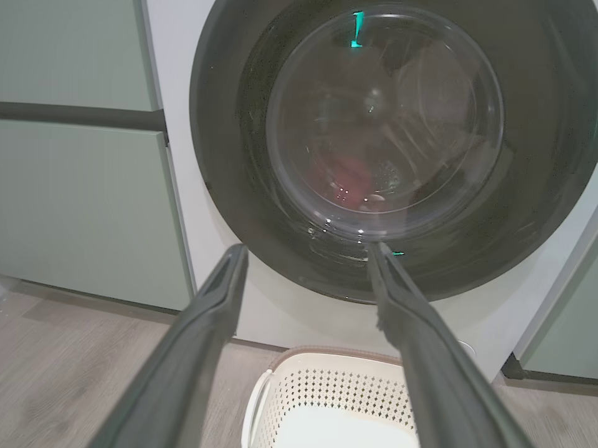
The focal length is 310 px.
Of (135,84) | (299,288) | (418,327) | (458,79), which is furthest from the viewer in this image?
(299,288)

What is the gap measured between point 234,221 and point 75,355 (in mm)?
564

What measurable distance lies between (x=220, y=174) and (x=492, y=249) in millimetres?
381

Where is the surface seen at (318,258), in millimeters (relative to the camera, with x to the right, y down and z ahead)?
(31, 53, 475)

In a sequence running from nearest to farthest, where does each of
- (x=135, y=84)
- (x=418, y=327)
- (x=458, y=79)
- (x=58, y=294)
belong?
(x=418, y=327)
(x=458, y=79)
(x=135, y=84)
(x=58, y=294)

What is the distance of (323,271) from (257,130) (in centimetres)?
23.0

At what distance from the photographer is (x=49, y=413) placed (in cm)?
60.1

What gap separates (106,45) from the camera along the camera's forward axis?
15.99 inches

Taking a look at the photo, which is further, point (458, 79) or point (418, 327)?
point (458, 79)

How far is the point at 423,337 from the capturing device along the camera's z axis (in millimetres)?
69

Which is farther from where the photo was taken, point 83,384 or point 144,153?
point 83,384

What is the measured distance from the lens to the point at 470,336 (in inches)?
20.66

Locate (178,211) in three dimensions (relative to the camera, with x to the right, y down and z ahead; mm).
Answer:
(-207, -22, 540)

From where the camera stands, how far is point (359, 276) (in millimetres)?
469

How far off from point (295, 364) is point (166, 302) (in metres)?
0.326

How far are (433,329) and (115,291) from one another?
0.778m

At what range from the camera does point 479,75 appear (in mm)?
326

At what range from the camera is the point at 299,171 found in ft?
1.533

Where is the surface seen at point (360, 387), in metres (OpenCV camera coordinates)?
(0.107, 0.283, 0.533)

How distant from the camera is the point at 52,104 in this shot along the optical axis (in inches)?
19.16

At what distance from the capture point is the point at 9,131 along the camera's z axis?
1.763 feet

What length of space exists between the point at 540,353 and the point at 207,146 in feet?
2.137

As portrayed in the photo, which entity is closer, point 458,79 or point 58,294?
point 458,79
